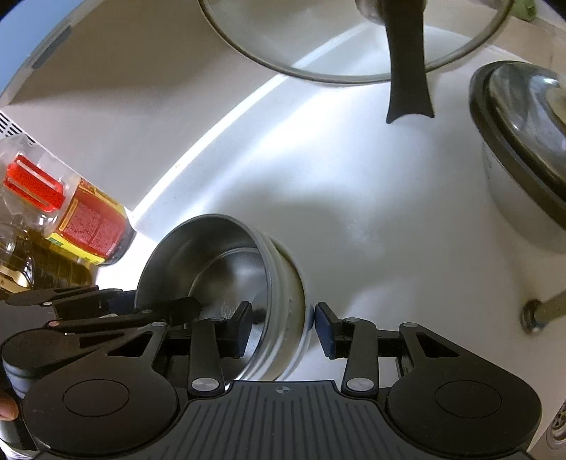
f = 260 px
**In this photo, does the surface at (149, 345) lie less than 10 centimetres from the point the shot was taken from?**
Yes.

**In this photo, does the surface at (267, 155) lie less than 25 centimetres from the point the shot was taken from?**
No.

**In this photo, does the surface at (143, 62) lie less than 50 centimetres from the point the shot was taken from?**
Yes.

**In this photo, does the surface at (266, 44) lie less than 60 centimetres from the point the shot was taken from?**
Yes.

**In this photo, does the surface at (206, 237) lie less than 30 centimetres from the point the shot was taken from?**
Yes.

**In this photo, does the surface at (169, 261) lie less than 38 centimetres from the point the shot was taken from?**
Yes.

